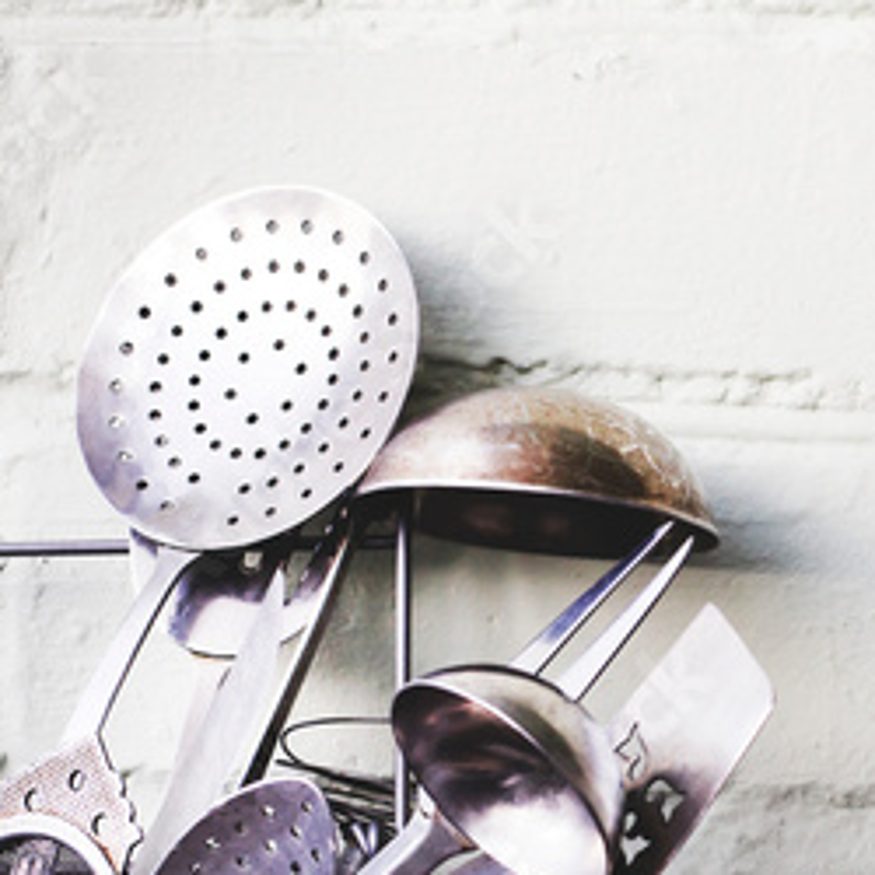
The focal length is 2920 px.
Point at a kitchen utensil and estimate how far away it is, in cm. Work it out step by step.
Location: (225, 407)
Endpoints: (22, 813), (330, 197)
Apparent span = sqrt((330 - 22)^2 + (813 - 197)^2) = 689 px
True span ≈ 21.5 cm
Distance = focal length * true span / apparent span = 2920 * 21.5 / 689 = 91.1 cm
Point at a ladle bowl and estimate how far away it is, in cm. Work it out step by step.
Location: (540, 474)
Endpoints: (379, 456), (701, 495)
Apparent span = sqrt((701 - 379)^2 + (495 - 456)^2) = 324 px
True span ≈ 9.8 cm
Distance = focal length * true span / apparent span = 2920 * 9.8 / 324 = 88.3 cm
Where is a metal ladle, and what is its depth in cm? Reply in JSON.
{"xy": [505, 740], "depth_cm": 79.6}
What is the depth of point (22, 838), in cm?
84.9
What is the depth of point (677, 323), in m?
0.968
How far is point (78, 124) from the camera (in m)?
0.974
